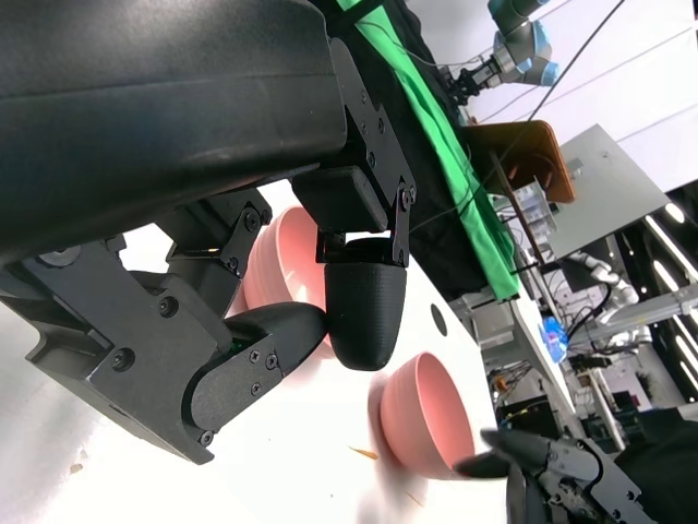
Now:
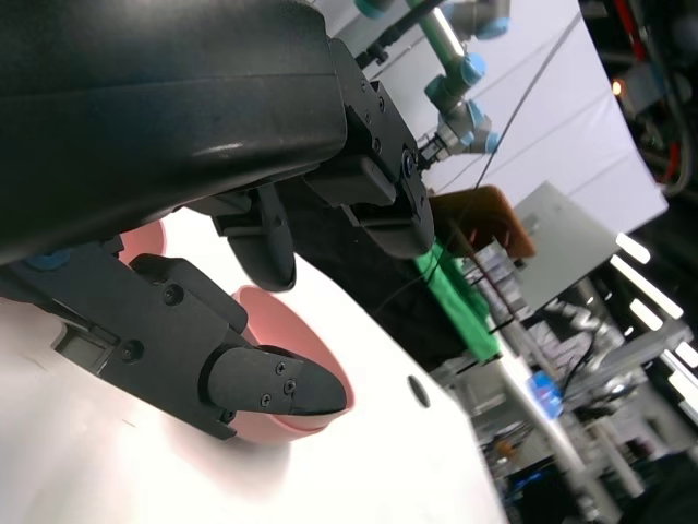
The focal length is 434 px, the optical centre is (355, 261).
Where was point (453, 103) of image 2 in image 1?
[517, 22]
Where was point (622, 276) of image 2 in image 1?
[649, 236]
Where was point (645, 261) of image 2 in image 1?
[680, 222]
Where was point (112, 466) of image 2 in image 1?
hidden
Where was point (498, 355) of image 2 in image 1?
[516, 296]
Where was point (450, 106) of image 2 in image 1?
[513, 26]
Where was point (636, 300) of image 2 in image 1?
[656, 262]
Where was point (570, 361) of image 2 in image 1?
[581, 312]
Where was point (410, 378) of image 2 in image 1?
[432, 306]
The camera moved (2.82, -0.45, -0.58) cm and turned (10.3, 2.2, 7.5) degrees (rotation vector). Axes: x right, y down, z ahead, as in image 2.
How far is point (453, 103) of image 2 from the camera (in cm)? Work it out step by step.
Same point in image 1: (517, 22)
Lens distortion: small
Corrected for the turn = (517, 22) rotated by (-10.3, -2.2, -7.5) degrees = (462, 102)
Shift in x = 462 − 453 = 9 px, too small to triangulate
Depth ≈ 136.3 cm
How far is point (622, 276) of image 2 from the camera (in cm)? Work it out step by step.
Same point in image 1: (649, 236)
Lens distortion: small
Corrected for the turn = (649, 236) rotated by (-10.3, -2.2, -7.5) degrees = (624, 277)
Shift in x = 624 − 622 = 2 px, too small to triangulate
Depth ≈ 430.2 cm
